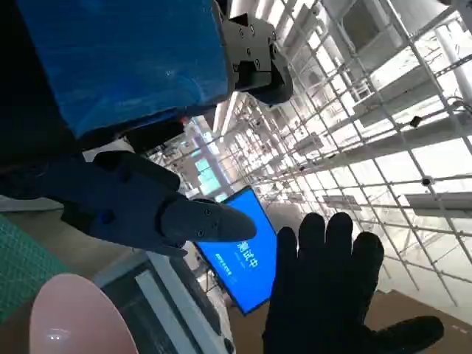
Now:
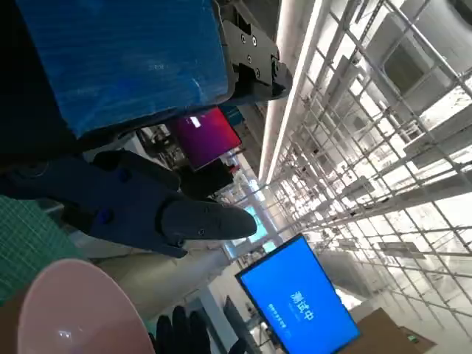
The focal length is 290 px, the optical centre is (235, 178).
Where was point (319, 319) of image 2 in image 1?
[263, 267]
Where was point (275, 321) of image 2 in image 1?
[222, 269]
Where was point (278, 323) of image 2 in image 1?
[224, 271]
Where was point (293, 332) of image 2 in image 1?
[238, 278]
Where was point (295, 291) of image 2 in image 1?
[241, 241]
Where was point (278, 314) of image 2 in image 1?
[224, 262]
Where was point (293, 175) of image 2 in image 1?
[248, 129]
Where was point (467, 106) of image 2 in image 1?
[414, 68]
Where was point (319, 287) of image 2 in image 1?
[265, 237]
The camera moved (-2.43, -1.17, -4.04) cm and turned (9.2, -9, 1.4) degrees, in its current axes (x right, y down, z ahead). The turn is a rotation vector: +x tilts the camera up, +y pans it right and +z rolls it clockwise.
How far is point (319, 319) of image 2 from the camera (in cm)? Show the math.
Same point in image 1: (263, 267)
Lens distortion: small
Corrected for the turn = (263, 267) rotated by (-9.2, 9, -1.4) degrees = (317, 323)
Shift in y = 323 − 319 = 4 px, too small to triangulate
Estimated depth ≈ 118.0 cm
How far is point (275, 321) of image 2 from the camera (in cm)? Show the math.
Same point in image 1: (222, 269)
Lens distortion: small
Corrected for the turn = (222, 269) rotated by (-9.2, 9, -1.4) degrees = (271, 324)
Shift in x = 271 − 275 = -4 px, too small to triangulate
Estimated depth ≈ 115.4 cm
